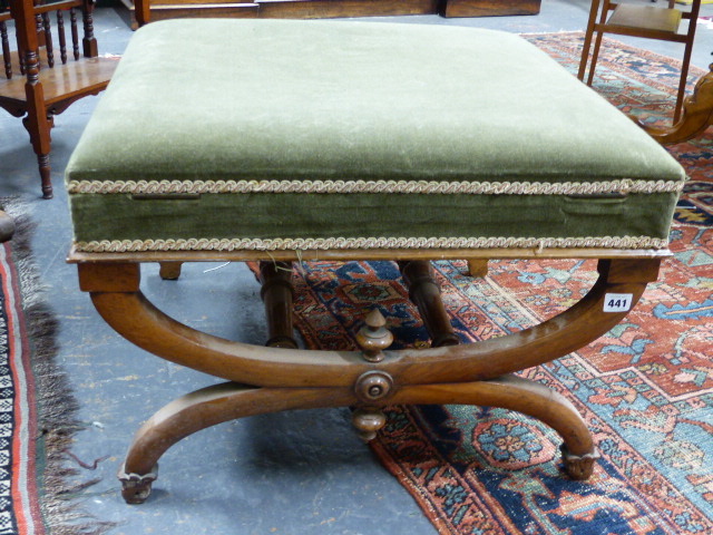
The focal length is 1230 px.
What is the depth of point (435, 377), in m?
1.344
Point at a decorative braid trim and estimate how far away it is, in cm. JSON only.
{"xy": [374, 187], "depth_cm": 118.9}
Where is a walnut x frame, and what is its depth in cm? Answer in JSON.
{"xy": [363, 366], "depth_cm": 132.2}
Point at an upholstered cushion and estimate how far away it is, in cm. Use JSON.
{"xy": [357, 144], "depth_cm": 118.4}
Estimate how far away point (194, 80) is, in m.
1.303
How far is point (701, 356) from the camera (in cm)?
167.1
